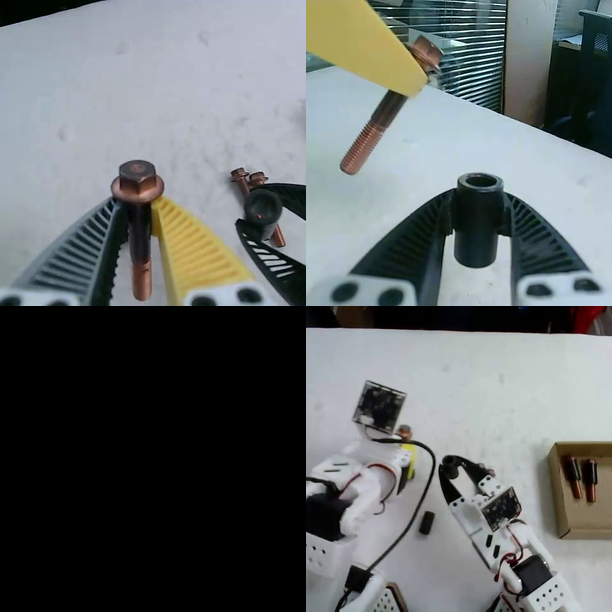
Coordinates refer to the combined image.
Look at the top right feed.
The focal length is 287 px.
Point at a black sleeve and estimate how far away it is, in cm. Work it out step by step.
Position in the image: (478, 220)
Opposite edges: (467, 266), (485, 173)
Size in pixels = √((485 − 467)² + (266 − 173)²) = 95 px
Actual size ≈ 4.3 cm
Distance from the camera = focal length × actual size ÷ size in pixels = 287 × 4.3 ÷ 95 = 13.0 cm
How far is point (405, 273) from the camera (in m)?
0.08
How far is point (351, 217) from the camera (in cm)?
28.5
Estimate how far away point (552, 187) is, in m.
0.37
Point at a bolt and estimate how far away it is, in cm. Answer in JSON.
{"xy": [385, 121], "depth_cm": 15.0}
